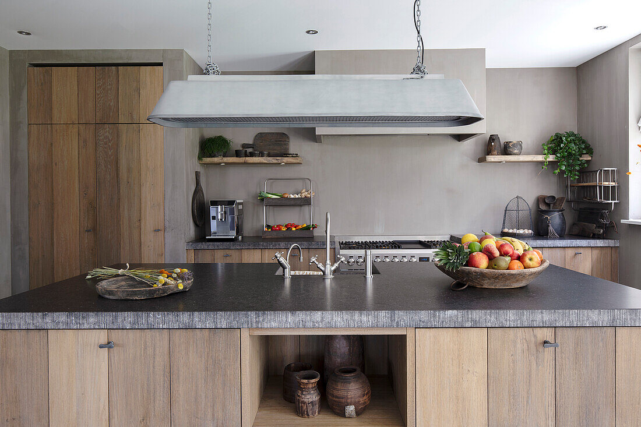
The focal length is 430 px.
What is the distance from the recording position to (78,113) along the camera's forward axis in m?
3.86

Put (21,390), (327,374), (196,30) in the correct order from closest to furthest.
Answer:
(21,390) < (327,374) < (196,30)

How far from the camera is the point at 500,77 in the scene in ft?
14.7

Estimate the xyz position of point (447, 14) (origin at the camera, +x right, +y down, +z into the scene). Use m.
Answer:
(0.93, -1.46, 3.18)

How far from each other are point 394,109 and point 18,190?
12.1 ft

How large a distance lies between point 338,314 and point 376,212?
3.04 metres

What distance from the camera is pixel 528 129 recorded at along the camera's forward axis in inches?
177

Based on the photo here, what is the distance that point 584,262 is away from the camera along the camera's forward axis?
3.89 metres

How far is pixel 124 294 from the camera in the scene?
1762 mm

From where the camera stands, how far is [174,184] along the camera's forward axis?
153 inches

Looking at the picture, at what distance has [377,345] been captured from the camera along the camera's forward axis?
2.12m

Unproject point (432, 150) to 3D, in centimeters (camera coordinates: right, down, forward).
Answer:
(117, -66, 451)

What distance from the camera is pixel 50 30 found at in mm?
3432

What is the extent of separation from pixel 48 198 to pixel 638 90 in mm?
5221

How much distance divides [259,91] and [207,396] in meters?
1.21

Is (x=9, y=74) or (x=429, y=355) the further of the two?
(x=9, y=74)

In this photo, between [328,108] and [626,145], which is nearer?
[328,108]

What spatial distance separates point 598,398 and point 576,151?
324cm

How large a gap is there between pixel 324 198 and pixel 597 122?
273cm

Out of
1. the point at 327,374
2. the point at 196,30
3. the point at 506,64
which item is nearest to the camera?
the point at 327,374

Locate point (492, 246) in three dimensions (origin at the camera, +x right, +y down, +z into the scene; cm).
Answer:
(77, 15, 194)

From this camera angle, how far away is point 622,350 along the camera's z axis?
157 cm

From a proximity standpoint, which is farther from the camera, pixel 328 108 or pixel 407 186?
pixel 407 186
